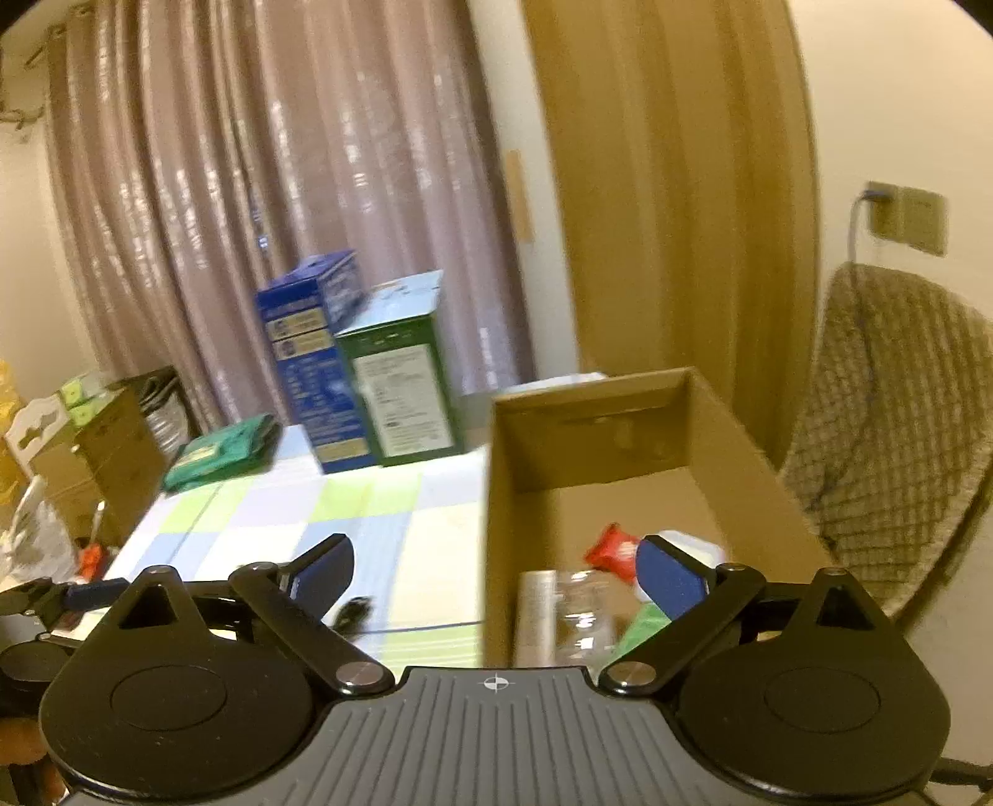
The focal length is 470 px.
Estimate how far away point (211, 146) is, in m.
1.14
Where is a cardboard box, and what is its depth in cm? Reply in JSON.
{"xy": [646, 451], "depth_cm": 50.2}
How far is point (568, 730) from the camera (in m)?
0.05
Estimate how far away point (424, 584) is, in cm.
44.7
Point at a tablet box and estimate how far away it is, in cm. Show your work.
Pixel: (391, 345)
Edge pixels: (349, 375), (444, 364)
Size in pixels = √((444 − 349)² + (375 − 364)²) = 96 px
Real size ≈ 12.3 cm
Depth = focal length × real size / size in pixels = 470 × 12.3 / 96 = 60.2 cm
